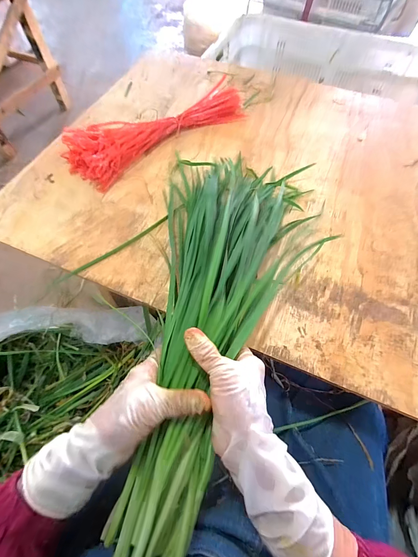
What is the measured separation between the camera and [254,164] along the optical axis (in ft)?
1.54

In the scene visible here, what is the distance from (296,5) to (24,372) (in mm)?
1378

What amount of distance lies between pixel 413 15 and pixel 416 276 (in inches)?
61.95

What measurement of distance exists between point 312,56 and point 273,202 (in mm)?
834

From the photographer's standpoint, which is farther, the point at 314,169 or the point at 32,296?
the point at 32,296

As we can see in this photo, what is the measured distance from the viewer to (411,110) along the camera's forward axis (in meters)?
0.55

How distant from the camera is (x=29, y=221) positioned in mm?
423

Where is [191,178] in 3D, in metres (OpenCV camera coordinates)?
(-0.029, -0.168, 0.449)

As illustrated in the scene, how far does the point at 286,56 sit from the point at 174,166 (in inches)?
31.64

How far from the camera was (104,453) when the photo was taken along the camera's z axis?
22.1 cm

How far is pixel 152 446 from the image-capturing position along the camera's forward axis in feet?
0.82

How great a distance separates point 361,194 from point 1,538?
57.5 centimetres

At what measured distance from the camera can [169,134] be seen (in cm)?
49.6

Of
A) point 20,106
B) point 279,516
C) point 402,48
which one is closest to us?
point 279,516

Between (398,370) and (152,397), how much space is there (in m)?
0.29

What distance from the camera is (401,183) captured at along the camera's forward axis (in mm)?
445

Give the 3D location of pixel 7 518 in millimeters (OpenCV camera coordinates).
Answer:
(-153, 183, 203)

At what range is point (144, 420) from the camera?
22.5 centimetres

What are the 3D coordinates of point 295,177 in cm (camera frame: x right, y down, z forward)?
(14.6, -17.1, 45.4)

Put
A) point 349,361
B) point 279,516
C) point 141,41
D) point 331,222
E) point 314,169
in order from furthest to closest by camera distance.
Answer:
1. point 141,41
2. point 314,169
3. point 331,222
4. point 349,361
5. point 279,516

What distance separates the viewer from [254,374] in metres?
0.24

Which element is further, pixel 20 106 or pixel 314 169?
pixel 20 106

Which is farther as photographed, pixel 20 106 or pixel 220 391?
pixel 20 106
